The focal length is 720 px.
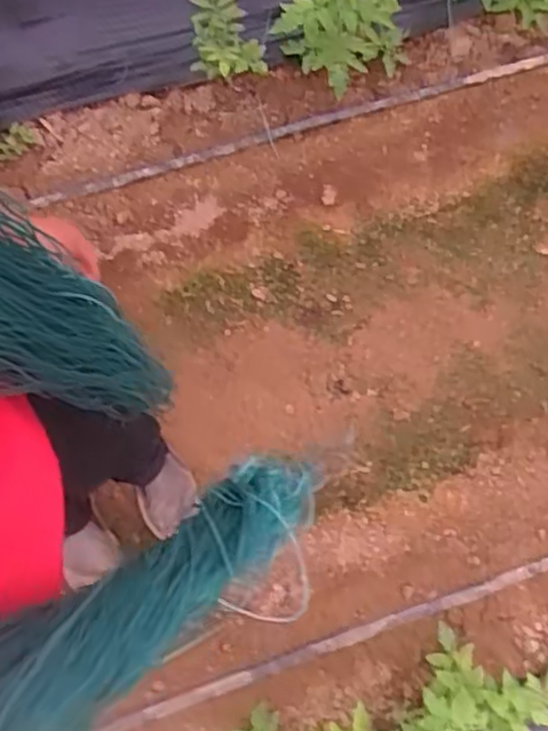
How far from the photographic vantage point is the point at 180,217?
1358 millimetres

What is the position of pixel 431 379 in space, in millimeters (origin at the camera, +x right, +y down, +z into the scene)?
(319, 26, 1444)

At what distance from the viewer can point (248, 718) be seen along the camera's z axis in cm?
124.1

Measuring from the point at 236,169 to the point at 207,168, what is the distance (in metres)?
0.057

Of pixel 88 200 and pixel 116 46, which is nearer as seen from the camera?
pixel 88 200

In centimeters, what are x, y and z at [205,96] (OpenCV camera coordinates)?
(-13.7, -53.6, 140.2)

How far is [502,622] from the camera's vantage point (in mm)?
1263

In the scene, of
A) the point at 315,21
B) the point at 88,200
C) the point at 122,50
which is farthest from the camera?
the point at 122,50

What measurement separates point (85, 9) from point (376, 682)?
1.425 m

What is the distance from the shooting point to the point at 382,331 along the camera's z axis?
4.724 ft

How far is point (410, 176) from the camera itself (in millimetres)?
1374

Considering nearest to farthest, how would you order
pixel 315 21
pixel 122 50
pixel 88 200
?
pixel 315 21 < pixel 88 200 < pixel 122 50

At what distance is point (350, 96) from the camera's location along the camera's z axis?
4.489 feet

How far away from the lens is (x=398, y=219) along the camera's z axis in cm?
139.7

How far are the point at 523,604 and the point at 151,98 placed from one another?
116.5cm

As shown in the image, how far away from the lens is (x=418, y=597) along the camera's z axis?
4.100ft

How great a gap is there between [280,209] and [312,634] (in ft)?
2.473

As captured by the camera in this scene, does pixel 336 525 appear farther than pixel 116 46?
No

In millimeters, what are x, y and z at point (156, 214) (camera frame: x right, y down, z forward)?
(-221, -287, 1357)

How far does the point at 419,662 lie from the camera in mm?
1239

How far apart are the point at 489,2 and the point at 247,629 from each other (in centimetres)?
128.7

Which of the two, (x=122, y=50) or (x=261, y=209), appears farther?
(x=122, y=50)

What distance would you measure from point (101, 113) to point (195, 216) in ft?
0.993
